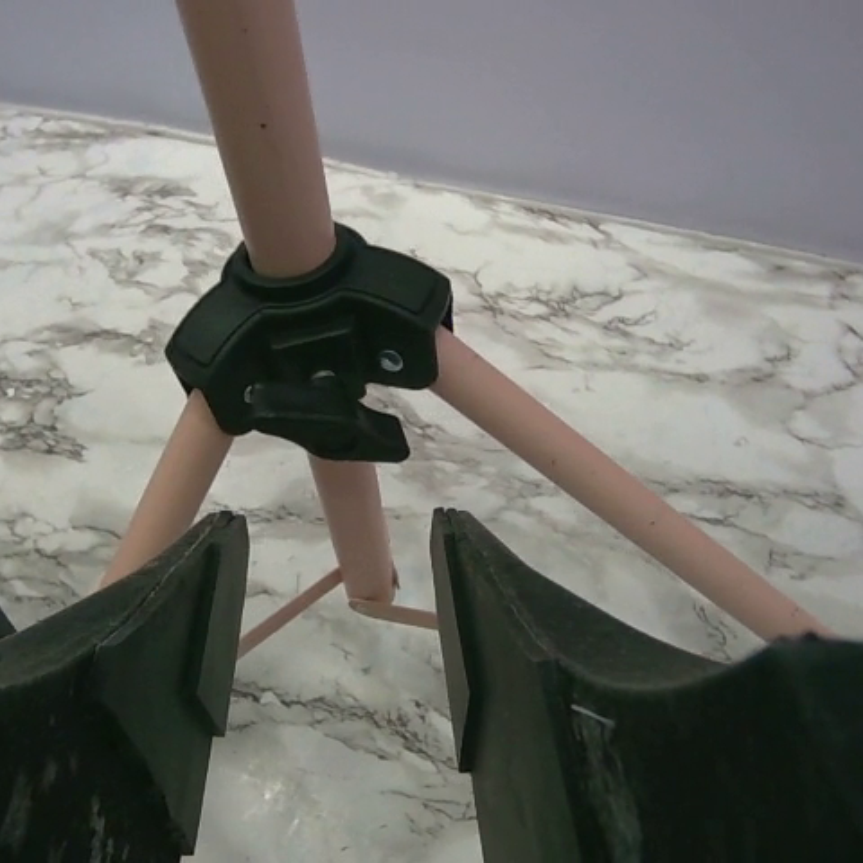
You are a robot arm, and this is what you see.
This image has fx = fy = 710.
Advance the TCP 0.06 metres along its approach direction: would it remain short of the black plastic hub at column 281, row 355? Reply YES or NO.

NO.

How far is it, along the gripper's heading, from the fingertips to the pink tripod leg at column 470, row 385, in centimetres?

Around 2.6 centimetres.

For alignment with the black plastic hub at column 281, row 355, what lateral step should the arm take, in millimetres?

Left 11 millimetres.

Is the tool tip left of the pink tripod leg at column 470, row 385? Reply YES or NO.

YES.

